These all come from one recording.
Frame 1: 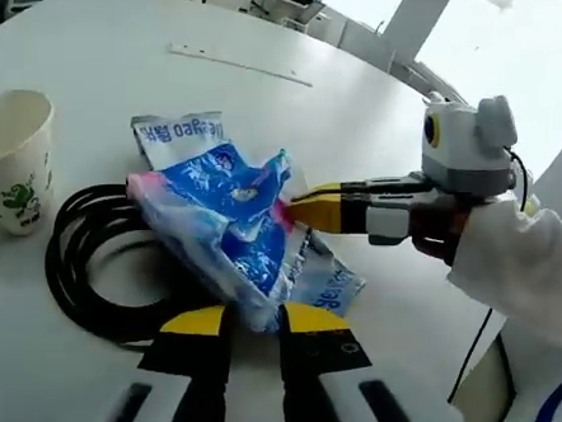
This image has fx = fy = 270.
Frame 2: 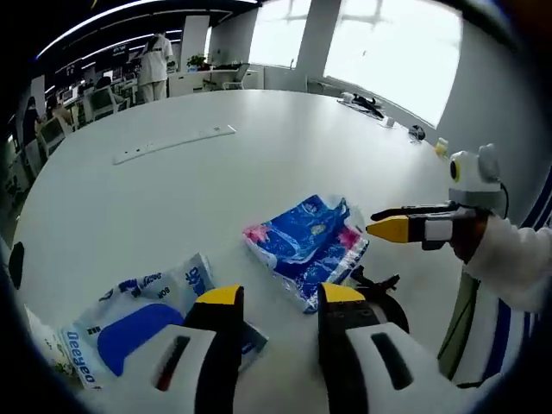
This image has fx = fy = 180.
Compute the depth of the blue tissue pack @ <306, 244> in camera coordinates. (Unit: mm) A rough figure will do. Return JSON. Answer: {"estimate_mm": 188}
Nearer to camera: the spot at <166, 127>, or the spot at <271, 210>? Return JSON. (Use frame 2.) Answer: {"estimate": "spot at <271, 210>"}
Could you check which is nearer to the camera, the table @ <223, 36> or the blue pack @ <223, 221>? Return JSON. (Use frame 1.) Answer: {"estimate": "blue pack"}
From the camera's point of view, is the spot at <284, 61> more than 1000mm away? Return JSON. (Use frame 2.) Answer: {"estimate": true}
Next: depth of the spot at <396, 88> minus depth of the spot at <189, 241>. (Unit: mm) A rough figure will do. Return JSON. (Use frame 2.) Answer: {"estimate_mm": 1342}
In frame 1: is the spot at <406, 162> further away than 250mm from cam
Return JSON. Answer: {"estimate": true}
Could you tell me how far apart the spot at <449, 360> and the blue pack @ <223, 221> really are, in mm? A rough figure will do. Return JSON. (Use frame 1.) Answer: {"estimate_mm": 292}
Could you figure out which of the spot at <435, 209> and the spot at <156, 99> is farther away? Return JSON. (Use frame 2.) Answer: {"estimate": "spot at <156, 99>"}
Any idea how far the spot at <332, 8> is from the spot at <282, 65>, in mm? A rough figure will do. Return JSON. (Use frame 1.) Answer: {"estimate_mm": 4052}
